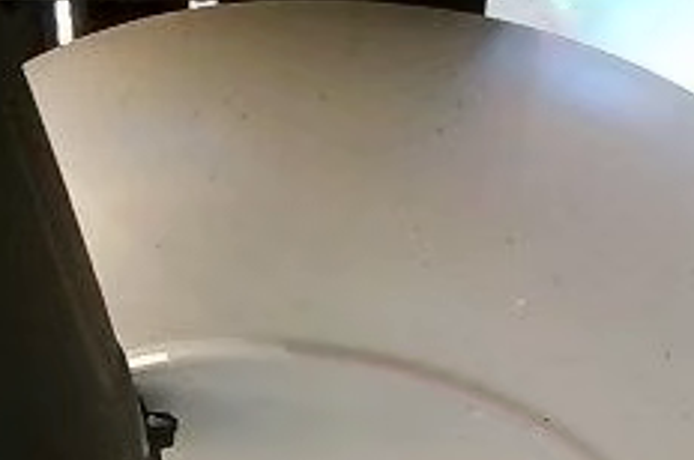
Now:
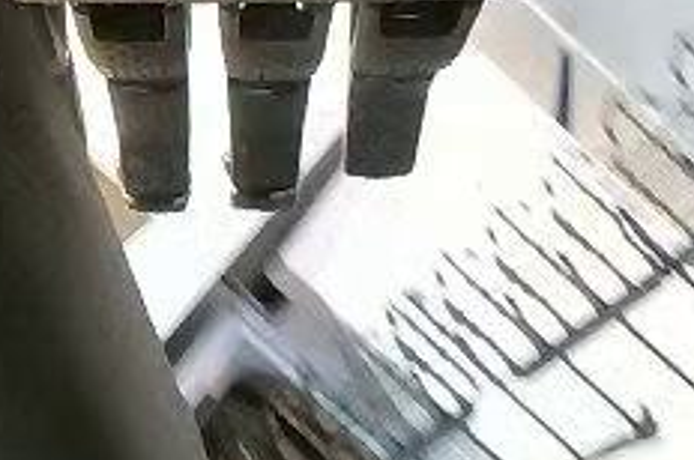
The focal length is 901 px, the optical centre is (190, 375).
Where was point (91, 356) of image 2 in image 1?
on the gripper
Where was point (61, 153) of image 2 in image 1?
on the gripper
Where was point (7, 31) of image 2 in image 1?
on the gripper
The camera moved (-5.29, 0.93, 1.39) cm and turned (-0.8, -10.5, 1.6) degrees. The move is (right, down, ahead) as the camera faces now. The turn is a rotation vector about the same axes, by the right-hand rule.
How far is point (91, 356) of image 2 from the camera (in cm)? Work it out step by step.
Same point in image 1: it moves with the camera, so can't triangulate
Depth ≈ 6.6 cm
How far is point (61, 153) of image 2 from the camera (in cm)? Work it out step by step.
Same point in image 1: it moves with the camera, so can't triangulate
Depth ≈ 6.3 cm
